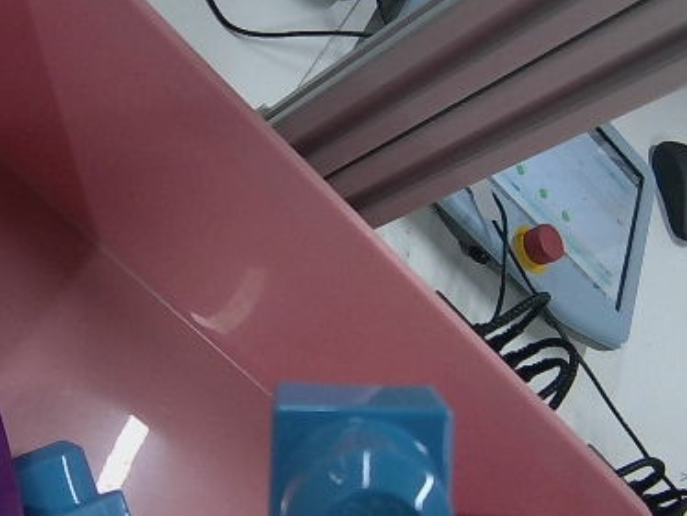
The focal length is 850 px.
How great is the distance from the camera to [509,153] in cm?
30.1

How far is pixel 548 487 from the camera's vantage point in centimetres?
33.3

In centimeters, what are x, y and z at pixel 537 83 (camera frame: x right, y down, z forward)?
(6.2, -5.6, 27.7)

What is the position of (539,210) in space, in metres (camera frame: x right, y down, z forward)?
(0.152, -0.037, 0.674)

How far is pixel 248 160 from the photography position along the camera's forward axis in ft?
0.865

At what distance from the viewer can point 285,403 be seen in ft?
0.506

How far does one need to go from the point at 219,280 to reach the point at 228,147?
2.54 inches

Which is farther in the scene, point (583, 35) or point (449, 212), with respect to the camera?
point (449, 212)

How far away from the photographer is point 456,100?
0.292m

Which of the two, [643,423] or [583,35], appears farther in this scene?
[643,423]

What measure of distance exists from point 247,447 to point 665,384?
0.550 meters

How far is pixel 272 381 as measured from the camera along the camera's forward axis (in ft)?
1.133

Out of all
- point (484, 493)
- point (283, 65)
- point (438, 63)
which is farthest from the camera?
point (283, 65)

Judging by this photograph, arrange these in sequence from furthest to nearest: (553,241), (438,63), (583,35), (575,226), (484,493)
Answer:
(575,226), (553,241), (484,493), (438,63), (583,35)

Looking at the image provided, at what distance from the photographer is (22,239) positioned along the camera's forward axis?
0.299 metres

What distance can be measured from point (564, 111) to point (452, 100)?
0.037 meters

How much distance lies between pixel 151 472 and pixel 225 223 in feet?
0.314

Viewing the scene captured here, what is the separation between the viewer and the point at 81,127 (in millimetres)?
278

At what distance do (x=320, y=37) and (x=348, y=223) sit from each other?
374 millimetres

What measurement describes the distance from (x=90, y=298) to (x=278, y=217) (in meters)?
0.084

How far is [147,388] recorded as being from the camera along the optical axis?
31.4 cm

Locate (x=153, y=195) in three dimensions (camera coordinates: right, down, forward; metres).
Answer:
(-0.065, -0.021, 0.290)

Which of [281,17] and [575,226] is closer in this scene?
[281,17]
